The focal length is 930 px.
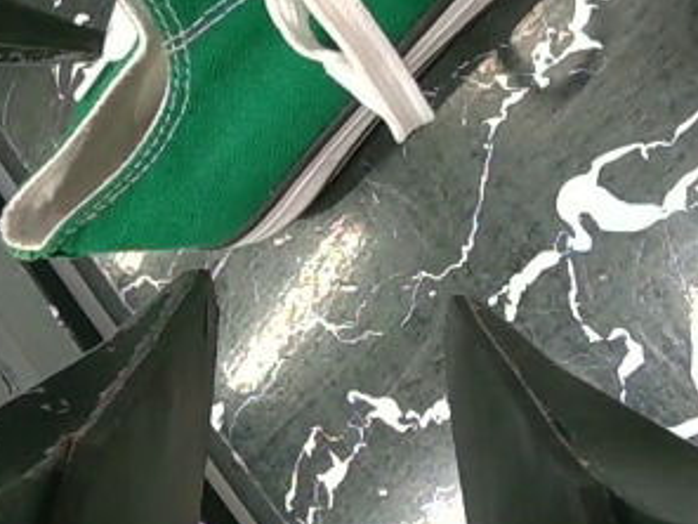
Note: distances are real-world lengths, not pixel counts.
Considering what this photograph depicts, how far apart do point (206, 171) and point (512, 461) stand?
15.9 cm

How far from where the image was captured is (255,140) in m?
0.23

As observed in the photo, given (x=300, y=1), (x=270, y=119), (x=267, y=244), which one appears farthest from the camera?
(x=267, y=244)

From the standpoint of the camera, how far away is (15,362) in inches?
17.02

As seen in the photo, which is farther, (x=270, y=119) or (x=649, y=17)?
(x=270, y=119)

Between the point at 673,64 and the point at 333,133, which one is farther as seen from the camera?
the point at 333,133

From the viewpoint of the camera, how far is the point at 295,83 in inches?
8.67

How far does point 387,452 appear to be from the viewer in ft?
0.97

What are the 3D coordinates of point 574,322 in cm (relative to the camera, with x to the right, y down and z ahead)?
(5.7, 1.5, 23.7)

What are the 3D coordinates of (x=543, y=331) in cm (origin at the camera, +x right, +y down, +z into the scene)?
(5.1, 1.8, 24.4)

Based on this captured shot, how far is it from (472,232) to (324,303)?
6.4 cm

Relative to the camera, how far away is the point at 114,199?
245 millimetres

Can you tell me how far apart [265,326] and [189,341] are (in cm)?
18.6

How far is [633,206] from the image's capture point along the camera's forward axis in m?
0.22

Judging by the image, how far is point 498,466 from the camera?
0.11 meters

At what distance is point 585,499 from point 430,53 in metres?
0.16

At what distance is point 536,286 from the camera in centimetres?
24.1

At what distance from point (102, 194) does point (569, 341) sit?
128 millimetres

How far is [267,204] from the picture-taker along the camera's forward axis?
10.03 inches

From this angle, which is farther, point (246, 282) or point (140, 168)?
point (246, 282)

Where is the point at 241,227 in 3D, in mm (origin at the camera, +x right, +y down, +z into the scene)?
(-31, -10, 263)

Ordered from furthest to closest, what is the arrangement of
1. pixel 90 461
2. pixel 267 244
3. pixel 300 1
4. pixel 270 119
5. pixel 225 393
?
1. pixel 225 393
2. pixel 267 244
3. pixel 270 119
4. pixel 300 1
5. pixel 90 461
